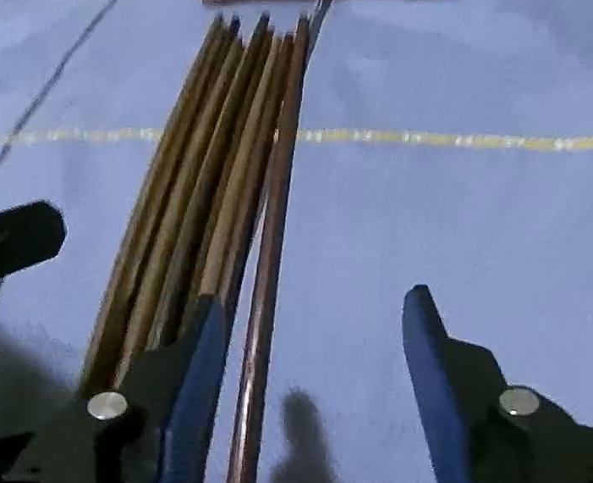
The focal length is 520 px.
Would you say the spot at pixel 47,244 or the outermost chopstick seen at 267,269 is farther from the camera?
Of the pair the spot at pixel 47,244 and the outermost chopstick seen at 267,269, the one farther out is the outermost chopstick seen at 267,269.

